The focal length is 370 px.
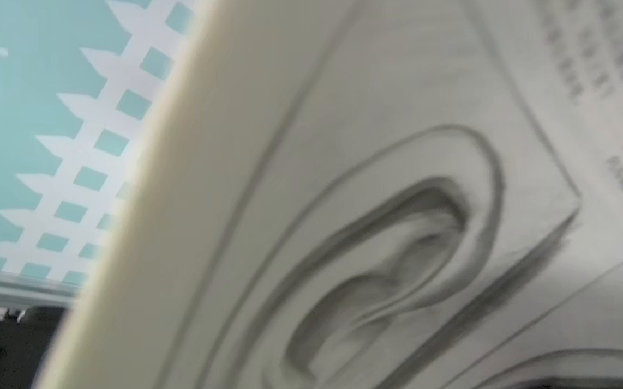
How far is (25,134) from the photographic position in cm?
50.9

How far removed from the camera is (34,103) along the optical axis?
0.493 meters

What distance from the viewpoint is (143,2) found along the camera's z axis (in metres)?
0.460

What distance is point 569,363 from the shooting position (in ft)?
0.281

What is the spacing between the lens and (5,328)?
0.881ft

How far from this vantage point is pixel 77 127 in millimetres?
519

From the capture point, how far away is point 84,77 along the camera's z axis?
48.9 cm

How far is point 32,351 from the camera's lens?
27.1 cm
